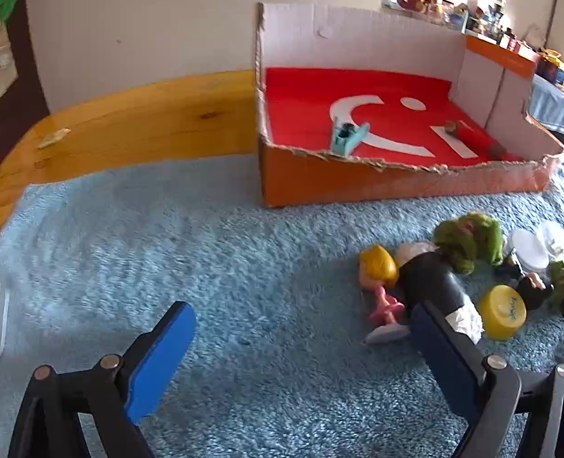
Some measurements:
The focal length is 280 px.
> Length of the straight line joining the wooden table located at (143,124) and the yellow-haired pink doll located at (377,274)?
~28.2 cm.
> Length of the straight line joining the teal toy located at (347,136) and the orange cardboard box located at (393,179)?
~7.4 cm.
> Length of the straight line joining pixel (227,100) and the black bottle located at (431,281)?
~28.5 cm.
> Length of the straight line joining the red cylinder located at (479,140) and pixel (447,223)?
~15.3 cm.
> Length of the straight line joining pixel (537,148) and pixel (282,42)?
~29.7 cm.
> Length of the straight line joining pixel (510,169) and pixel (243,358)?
~21.1 cm.
